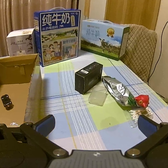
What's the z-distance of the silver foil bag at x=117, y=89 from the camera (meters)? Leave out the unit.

0.469

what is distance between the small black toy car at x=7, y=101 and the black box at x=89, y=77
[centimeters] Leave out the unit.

31.7

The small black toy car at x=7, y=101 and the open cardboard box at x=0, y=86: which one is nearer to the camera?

small black toy car

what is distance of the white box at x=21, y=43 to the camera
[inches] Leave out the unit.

19.7

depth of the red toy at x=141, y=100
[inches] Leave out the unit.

16.1

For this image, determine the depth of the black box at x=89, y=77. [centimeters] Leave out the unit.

46.4

